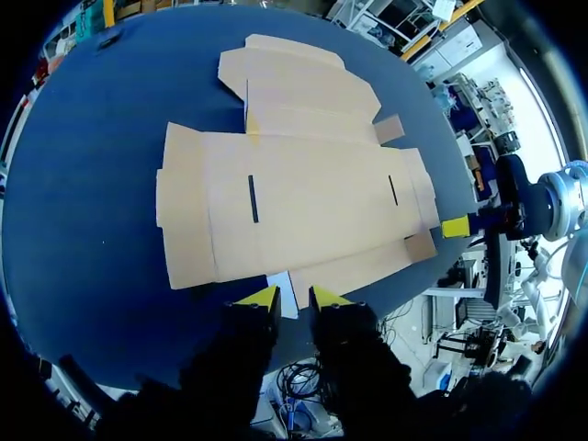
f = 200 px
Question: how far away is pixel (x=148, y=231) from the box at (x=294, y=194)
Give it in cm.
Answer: 14.1 centimetres

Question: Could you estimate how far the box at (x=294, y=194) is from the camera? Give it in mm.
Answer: 186 millimetres

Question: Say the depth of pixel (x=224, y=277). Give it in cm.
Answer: 14.7 centimetres

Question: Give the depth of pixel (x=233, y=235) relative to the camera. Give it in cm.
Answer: 15.8 centimetres

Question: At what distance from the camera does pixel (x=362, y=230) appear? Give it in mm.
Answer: 209 millimetres

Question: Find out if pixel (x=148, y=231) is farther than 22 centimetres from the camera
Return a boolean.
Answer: False

